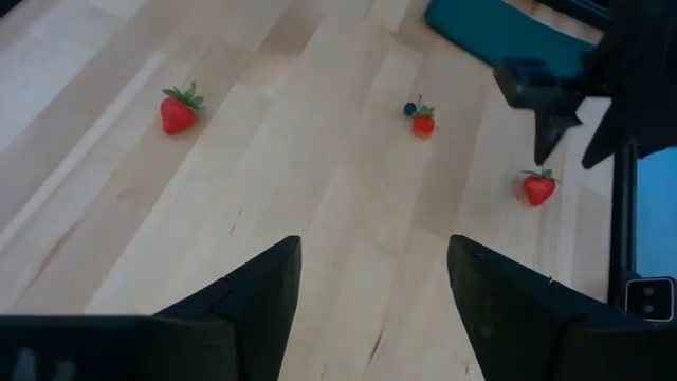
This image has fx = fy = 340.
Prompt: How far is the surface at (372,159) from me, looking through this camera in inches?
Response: roughly 14.8 in

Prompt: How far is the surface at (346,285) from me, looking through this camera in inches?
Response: roughly 12.6 in

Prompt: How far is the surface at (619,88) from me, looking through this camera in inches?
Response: roughly 10.7 in

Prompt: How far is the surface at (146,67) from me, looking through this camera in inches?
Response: roughly 14.4 in

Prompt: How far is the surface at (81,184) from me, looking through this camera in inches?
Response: roughly 12.2 in

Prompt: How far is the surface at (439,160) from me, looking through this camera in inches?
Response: roughly 15.4 in

